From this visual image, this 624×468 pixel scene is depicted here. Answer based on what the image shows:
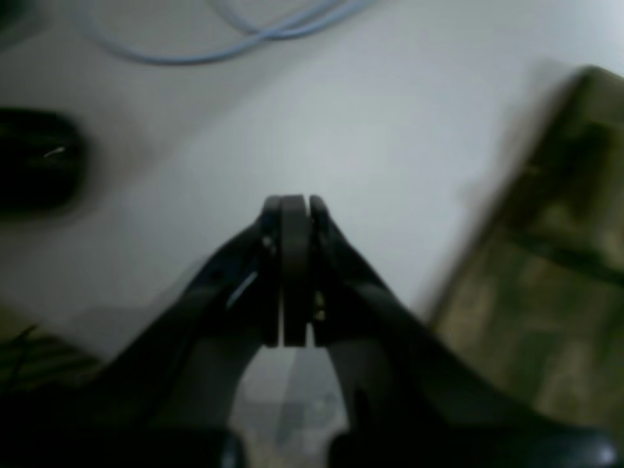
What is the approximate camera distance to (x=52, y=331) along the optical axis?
0.717 feet

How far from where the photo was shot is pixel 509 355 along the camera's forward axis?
187 millimetres

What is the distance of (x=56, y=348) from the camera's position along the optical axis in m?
0.216

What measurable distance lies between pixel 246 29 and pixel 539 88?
0.605 ft

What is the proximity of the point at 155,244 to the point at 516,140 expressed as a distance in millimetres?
221

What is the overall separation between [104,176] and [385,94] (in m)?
0.191

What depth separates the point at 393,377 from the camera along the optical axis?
6.1 cm

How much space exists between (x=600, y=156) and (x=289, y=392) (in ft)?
0.683

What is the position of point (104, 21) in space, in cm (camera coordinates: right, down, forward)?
(-15.4, -15.8, 25.3)

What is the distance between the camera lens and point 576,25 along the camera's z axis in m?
0.209

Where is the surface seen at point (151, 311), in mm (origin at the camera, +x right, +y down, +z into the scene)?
(-99, 48, 212)

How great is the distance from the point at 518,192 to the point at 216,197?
0.173 metres

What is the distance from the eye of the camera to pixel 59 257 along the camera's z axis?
8.92 inches

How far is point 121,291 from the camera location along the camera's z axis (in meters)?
0.217

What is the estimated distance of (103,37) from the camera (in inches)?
9.90

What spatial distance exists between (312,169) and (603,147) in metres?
0.155

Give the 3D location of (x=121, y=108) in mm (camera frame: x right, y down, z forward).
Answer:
(-134, -88, 240)

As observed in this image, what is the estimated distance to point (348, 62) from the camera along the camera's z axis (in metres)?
0.224
